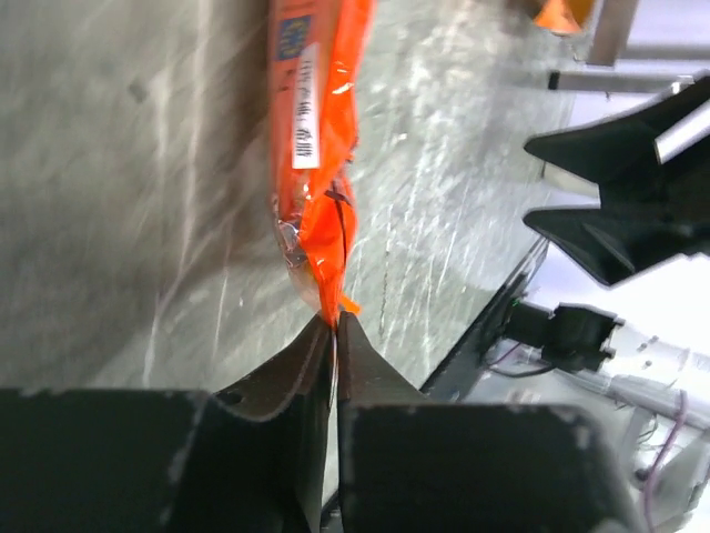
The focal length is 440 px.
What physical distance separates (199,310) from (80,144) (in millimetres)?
72

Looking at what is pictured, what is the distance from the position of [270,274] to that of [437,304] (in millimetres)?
242

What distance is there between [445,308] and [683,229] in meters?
0.215

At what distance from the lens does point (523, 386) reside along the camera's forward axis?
3.350ft

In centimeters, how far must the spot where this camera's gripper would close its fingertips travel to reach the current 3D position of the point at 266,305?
6.1

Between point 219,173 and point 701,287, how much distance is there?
0.916 metres

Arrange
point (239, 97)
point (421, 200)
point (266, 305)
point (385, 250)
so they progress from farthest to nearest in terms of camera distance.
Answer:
point (421, 200), point (385, 250), point (266, 305), point (239, 97)

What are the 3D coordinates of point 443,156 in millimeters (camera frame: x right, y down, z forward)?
(66, -83, 317)

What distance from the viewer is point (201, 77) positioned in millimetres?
139

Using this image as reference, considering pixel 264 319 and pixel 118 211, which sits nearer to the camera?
pixel 118 211

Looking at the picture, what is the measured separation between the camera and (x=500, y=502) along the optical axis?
0.029 metres

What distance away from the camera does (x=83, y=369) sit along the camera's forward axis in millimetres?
134

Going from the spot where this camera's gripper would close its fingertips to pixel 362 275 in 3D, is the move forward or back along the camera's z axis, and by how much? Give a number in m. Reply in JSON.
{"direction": "forward", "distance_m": 0.118}

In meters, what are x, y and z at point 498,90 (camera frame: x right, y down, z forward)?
(0.128, -0.157, 0.379)

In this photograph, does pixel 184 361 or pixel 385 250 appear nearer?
pixel 184 361

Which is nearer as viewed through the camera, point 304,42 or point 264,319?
point 304,42

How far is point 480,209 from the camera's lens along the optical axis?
43.5 centimetres

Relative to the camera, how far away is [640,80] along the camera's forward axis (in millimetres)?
482

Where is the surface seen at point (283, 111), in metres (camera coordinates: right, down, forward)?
(-0.020, -0.046, 0.126)

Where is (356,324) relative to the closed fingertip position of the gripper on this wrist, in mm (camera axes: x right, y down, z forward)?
(7, -1, -22)

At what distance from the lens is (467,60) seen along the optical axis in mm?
307

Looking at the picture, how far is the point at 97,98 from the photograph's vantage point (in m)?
0.115

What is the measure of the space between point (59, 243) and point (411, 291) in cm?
25.8

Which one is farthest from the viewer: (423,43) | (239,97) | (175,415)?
(423,43)

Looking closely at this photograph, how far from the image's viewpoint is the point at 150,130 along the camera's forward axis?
0.130 metres

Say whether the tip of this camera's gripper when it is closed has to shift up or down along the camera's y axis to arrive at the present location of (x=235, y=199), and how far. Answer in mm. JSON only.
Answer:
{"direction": "up", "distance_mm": 44}

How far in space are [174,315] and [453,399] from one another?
459 millimetres
